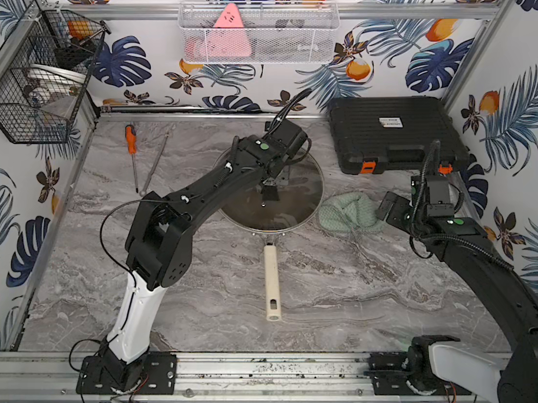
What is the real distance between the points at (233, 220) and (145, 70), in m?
0.571
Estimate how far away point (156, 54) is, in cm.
108.7
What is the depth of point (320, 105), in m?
1.255
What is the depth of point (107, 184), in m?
1.074
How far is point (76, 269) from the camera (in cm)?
91.1
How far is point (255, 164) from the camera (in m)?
0.634
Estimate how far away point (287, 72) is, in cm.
113.4
